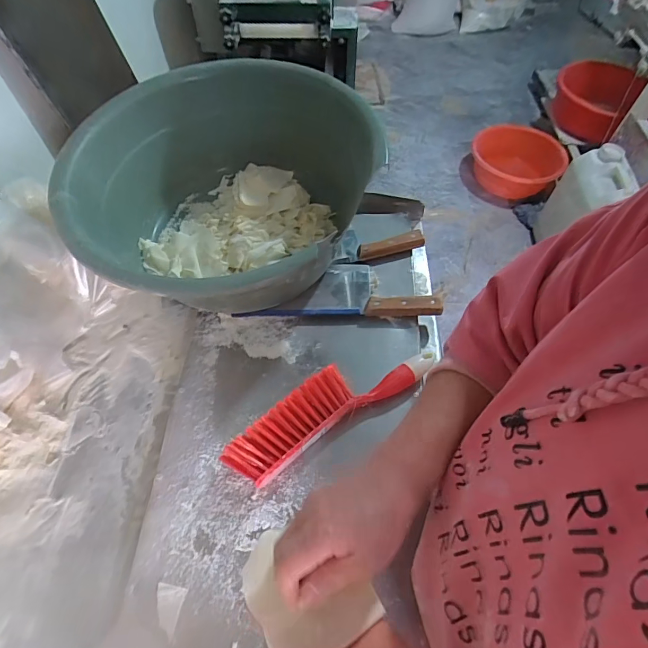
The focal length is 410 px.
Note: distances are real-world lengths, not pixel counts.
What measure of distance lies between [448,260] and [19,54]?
1.623 metres

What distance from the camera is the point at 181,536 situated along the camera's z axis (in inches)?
19.21

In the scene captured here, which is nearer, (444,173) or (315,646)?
(315,646)

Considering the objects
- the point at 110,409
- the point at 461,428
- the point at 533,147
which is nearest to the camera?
the point at 461,428

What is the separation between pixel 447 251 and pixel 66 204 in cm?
168.6

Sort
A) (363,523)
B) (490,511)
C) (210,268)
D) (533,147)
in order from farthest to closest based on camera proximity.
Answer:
(533,147), (210,268), (363,523), (490,511)

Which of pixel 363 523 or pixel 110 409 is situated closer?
pixel 363 523

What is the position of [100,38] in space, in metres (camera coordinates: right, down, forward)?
(-0.637, -0.812, 1.168)

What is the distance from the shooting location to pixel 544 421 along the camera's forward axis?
0.811 feet

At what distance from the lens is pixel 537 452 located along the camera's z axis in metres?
0.244

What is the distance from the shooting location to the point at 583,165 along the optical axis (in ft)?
5.448

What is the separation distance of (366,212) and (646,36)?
5.776 ft

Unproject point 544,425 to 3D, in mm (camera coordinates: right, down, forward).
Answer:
(133, 61, 246)

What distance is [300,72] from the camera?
26.53 inches

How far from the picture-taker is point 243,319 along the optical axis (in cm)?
65.1

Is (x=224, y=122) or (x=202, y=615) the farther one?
(x=224, y=122)

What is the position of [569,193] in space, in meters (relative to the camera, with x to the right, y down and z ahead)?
(1.077, -0.571, 1.799)

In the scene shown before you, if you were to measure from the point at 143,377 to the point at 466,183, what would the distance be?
2170 millimetres

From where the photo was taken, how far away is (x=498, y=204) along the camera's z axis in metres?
2.137

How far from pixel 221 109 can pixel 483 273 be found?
138.3 centimetres

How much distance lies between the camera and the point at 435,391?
376 millimetres

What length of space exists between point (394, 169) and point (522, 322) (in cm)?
223.0

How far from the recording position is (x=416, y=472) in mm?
323
